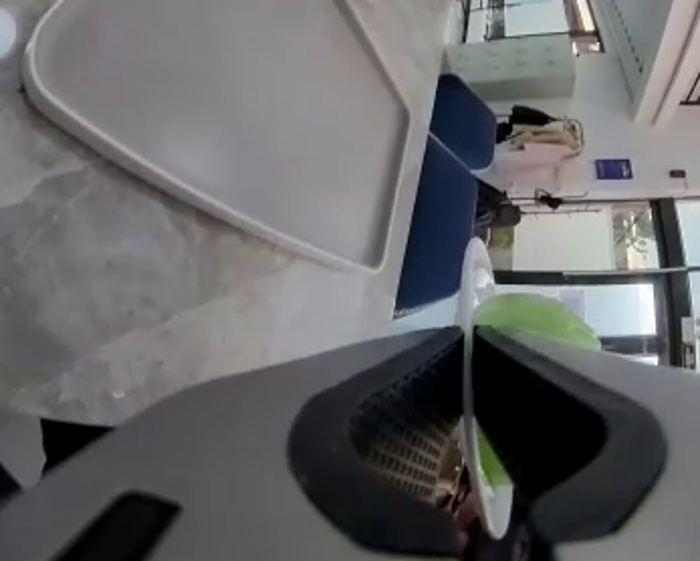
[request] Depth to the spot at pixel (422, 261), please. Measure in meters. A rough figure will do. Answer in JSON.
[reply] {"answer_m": 0.6}
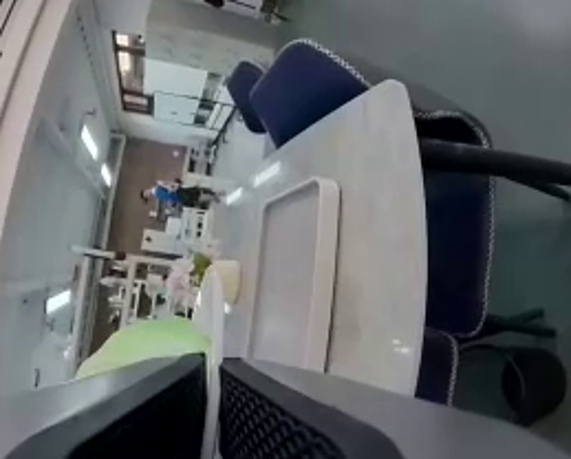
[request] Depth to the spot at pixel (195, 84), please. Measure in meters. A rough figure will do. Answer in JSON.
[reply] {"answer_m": 4.6}
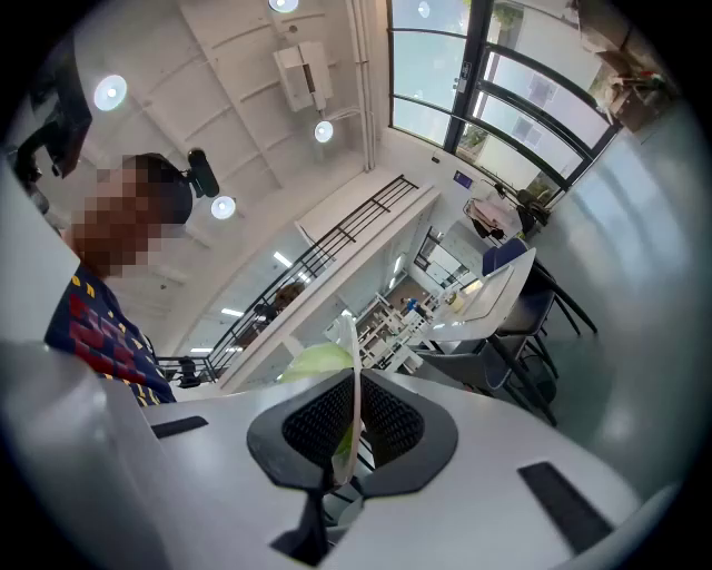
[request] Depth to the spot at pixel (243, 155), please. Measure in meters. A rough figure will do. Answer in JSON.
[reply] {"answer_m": 3.0}
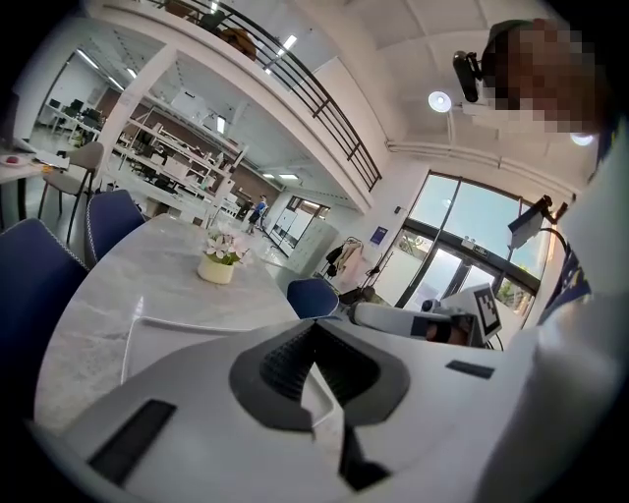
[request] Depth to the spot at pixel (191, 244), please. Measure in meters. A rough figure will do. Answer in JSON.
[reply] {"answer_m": 0.6}
